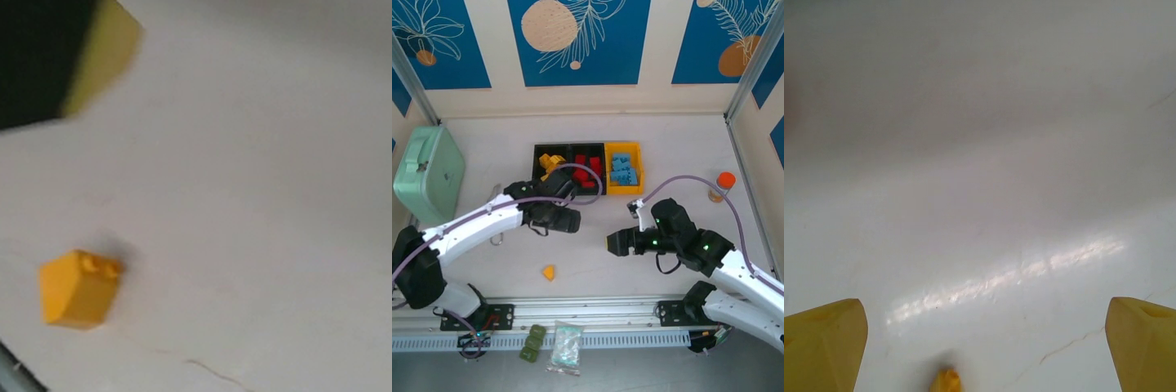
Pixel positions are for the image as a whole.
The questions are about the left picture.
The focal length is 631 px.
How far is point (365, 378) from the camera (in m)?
0.245
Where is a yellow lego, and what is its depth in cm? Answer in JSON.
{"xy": [79, 287], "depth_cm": 31.5}
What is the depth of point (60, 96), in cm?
16.3
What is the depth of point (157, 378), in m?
0.308
